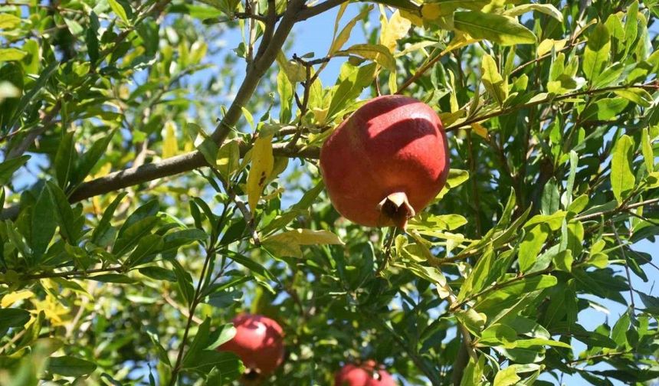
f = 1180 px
> the ripe red pomegranate seen at (386, 161) broader than 20 cm
(yes/no)
no
> With the gripper opened to 3 cm, will the green leaf seen at (493, 27) fit between the fingers? (yes/no)
yes
> I'm about to grab the yellow leaf seen at (298, 240). How wide is it?
2 cm
> What is the length of the green leaf seen at (493, 27) at its widest or tallest, whichever is longer?
5 cm
> Estimate how far from the lens the yellow leaf seen at (298, 240) is.
80 cm
